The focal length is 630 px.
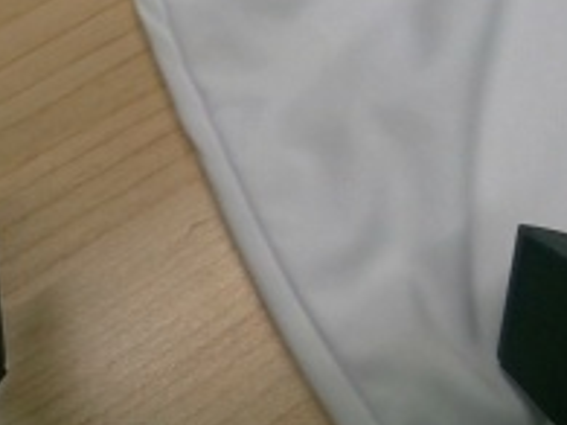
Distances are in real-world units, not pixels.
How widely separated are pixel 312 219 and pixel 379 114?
26 mm

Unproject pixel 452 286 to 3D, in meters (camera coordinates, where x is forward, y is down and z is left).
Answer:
(0.118, 0.013, -0.029)

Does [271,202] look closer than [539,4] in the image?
Yes

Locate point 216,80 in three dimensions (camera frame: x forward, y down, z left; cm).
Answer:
(12.9, -2.7, 1.4)

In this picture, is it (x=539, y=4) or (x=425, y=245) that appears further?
(x=539, y=4)

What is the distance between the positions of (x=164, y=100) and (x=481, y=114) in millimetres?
63

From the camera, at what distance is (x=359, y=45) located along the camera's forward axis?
0.443 ft

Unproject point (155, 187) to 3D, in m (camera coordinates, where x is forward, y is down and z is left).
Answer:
(0.120, -0.005, 0.025)

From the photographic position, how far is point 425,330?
11.5 cm

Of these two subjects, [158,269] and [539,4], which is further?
[539,4]

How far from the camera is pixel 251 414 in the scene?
0.11 m

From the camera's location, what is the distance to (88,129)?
123 millimetres

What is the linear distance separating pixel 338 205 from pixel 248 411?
41 mm

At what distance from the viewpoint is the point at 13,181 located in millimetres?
117

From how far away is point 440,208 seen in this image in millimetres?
124

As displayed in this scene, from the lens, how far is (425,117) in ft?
0.43

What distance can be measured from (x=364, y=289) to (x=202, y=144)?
0.136ft

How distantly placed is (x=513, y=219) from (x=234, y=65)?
0.06m

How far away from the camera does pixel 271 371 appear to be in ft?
0.36

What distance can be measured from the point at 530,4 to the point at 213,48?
0.224 feet

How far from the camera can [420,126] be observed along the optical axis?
0.13 metres
